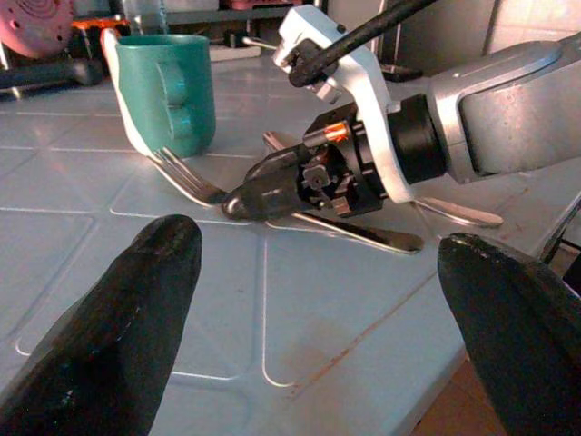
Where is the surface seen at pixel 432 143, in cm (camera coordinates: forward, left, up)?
(17.4, -6.6, 3.4)

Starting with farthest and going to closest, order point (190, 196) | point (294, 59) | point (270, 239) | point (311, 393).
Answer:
point (190, 196) → point (270, 239) → point (294, 59) → point (311, 393)

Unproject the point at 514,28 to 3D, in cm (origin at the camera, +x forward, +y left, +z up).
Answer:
(79.2, -48.2, 40.7)

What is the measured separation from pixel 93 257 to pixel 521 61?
23.0 centimetres

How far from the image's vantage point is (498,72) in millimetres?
151

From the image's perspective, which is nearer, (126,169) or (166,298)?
(166,298)

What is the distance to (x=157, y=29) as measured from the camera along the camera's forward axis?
0.626 meters

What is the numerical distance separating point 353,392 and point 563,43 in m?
0.165

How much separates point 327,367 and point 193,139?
0.218m

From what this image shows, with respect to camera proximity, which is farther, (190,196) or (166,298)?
(190,196)

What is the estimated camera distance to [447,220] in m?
0.242

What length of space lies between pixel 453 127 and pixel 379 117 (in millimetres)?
33

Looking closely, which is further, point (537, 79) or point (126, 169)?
point (126, 169)

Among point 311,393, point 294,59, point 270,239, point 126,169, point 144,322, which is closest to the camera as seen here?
point 144,322

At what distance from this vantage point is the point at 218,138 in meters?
0.361

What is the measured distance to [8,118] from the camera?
41.9cm

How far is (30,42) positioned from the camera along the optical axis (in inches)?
20.98

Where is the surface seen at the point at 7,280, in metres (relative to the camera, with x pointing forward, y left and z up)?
(0.191, 0.149, -0.034)

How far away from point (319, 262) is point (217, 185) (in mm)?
111

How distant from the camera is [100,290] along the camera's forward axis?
0.065 m

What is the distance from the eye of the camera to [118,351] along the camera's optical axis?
5.8 cm

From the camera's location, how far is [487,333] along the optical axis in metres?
0.078

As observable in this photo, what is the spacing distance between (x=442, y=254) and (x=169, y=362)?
7.4 cm
